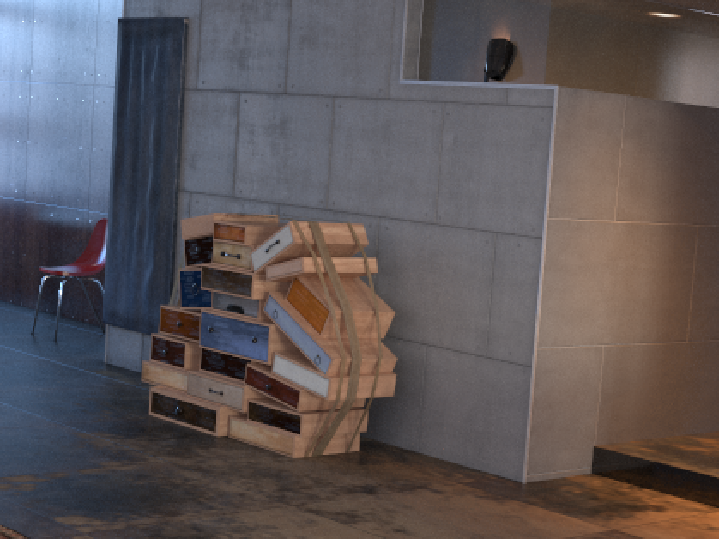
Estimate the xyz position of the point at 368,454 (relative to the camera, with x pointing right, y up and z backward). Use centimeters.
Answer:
(5, -106, -873)

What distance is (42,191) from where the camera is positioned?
567 inches

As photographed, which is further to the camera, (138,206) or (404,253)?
(138,206)

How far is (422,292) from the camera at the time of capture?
28.9 feet

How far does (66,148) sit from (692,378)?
7.03 metres

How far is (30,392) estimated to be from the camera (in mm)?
10091

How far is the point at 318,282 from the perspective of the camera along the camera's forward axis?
8.64 meters

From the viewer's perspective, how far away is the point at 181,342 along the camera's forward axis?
31.3 ft

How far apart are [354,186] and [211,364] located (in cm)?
137

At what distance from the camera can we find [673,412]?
8937 mm

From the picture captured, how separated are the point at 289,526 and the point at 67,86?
7909 mm

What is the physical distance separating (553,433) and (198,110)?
3724 mm

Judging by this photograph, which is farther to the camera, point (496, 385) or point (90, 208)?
point (90, 208)

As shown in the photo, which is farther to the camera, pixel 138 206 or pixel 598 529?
pixel 138 206

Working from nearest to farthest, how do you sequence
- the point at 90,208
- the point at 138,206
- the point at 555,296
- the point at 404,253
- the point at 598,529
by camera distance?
the point at 598,529 < the point at 555,296 < the point at 404,253 < the point at 138,206 < the point at 90,208

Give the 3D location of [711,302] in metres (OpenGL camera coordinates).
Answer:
(2.13, -0.20, -9.06)

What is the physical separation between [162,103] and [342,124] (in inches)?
77.0

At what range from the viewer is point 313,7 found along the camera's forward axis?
379 inches

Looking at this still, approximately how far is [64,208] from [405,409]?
6057 mm

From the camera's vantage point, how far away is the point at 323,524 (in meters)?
7.05

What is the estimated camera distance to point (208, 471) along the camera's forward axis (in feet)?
26.4

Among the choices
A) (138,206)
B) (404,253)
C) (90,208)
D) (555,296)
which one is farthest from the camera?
(90,208)

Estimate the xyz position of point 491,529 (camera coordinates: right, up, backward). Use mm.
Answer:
(620, -1225, -7106)
